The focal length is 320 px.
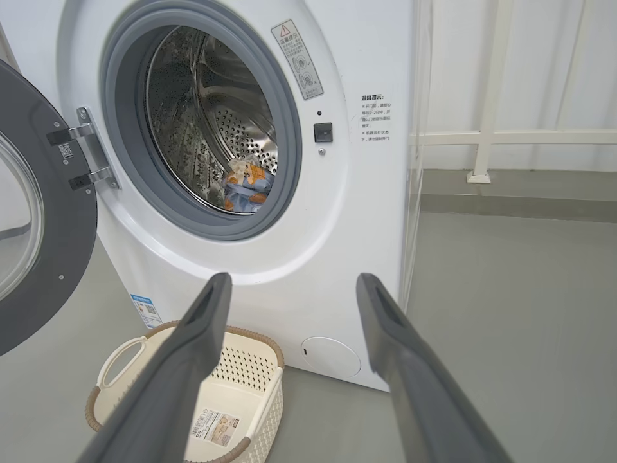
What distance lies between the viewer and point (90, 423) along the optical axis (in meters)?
0.409

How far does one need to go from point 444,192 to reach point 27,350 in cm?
127.4

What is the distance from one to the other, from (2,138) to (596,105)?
4.430ft

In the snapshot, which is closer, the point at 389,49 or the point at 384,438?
the point at 389,49

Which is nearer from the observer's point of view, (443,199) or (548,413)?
(548,413)

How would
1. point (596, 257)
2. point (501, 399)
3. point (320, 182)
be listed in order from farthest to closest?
point (596, 257) > point (501, 399) > point (320, 182)

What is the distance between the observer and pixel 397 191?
0.349 metres

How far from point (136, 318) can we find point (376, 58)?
81.0 cm

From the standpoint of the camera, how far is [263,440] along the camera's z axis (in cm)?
41.1

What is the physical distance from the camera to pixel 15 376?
2.122 ft

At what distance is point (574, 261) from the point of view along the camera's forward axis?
83.1cm

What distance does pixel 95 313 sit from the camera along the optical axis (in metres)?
0.814

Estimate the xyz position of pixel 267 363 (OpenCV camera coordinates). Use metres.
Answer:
(-0.069, 0.222, 0.528)

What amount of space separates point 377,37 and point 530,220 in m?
0.996

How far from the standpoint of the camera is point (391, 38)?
280 mm

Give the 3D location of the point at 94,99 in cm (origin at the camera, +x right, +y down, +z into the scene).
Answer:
(-31.6, -19.6, 43.7)

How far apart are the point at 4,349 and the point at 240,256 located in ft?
1.205

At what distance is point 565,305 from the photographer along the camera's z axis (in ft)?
2.287

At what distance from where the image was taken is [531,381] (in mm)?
550

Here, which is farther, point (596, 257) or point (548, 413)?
point (596, 257)

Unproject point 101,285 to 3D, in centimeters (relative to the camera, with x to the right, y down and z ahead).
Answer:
(-65.3, 17.0, 93.9)

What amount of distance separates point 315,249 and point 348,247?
0.048m

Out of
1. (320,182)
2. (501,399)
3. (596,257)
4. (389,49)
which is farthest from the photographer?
(596,257)
